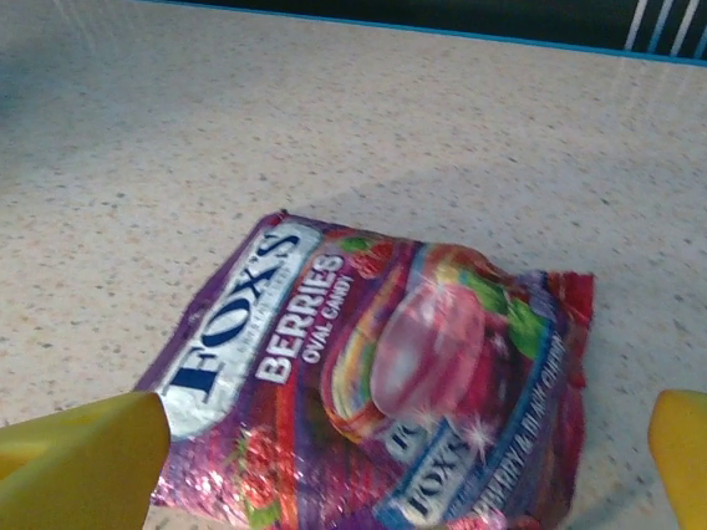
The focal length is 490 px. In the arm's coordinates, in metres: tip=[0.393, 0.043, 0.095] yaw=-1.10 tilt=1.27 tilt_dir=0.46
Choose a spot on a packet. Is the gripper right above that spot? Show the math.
Packet: at (386, 381)
Going straight down, the gripper lands at: (404, 502)
Gap right in the picture ≈ -0.006 m
Gap up in the picture ≈ 0.033 m
Picture right, in the arm's axes = (cos(yaw), sin(yaw)) = (cos(-1.10), sin(-1.10)) = (0.454, -0.891)
Picture up, in the arm's axes = (-sin(yaw), cos(yaw)) = (0.891, 0.454)
Move = gap right * picture right + gap up * picture up = -0.006 * (0.454, -0.891) + 0.033 * (0.891, 0.454) = (0.027, 0.020) m
Goal = tip + move = (0.393, 0.043) + (0.027, 0.020) = (0.420, 0.063) m
Distance to move = sqrt(0.027^2 + 0.020^2) = 0.034 m
Lined up (within 0.02 m)? 0.034 >= 0.02, so no
